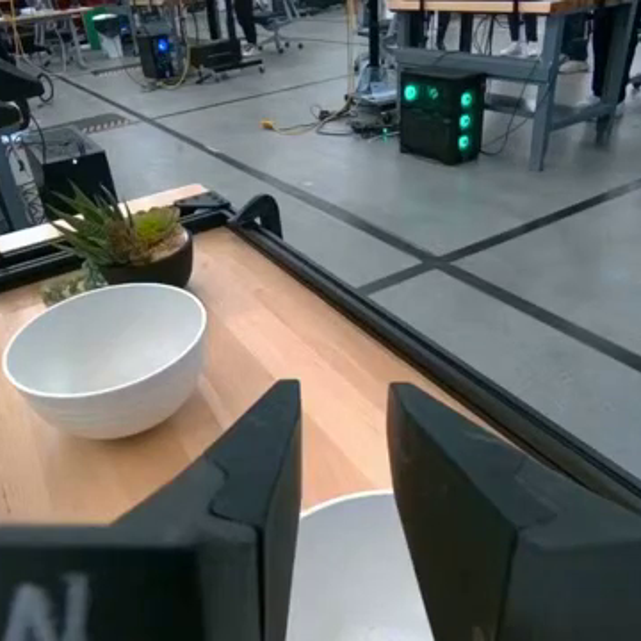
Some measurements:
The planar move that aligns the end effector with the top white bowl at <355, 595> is 2.4 cm to the right and 17.2 cm down.
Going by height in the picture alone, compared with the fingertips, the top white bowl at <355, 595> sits lower.
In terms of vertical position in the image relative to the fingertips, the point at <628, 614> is further down.
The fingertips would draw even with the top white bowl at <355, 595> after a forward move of 12.1 cm.
